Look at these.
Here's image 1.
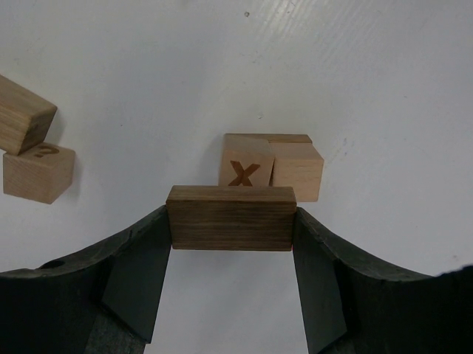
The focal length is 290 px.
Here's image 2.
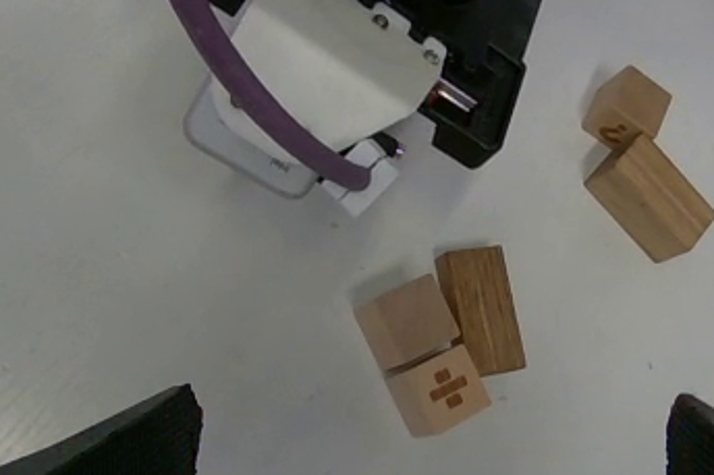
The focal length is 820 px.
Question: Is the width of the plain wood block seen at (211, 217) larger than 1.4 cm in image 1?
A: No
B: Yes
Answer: B

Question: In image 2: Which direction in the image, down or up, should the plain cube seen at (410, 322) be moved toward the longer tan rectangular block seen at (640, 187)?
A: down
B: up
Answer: B

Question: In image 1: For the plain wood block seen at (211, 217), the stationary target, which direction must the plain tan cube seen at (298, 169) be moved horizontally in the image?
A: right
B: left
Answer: B

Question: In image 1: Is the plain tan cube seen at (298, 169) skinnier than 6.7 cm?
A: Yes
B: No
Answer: A

